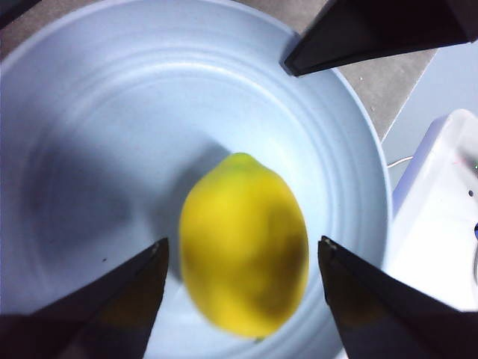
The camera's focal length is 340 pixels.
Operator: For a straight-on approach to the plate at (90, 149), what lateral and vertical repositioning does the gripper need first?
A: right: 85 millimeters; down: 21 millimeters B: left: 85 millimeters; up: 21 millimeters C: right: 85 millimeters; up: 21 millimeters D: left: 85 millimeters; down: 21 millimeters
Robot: B
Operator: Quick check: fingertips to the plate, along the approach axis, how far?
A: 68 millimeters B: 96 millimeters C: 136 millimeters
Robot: A
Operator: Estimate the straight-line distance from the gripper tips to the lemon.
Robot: 3 millimeters.
